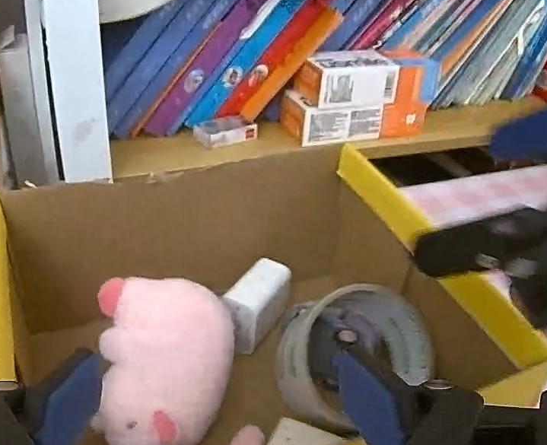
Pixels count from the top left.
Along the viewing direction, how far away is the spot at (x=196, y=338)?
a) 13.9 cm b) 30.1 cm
b) 30.1 cm
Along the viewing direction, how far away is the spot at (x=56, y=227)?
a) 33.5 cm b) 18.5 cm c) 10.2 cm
a) 33.5 cm
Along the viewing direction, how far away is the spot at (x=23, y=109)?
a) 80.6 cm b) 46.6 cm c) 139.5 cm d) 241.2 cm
b) 46.6 cm
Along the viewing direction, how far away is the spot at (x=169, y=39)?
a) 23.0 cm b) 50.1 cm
b) 50.1 cm
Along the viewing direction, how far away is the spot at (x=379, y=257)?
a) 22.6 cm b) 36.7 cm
b) 36.7 cm
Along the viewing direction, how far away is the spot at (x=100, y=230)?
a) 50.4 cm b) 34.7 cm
b) 34.7 cm
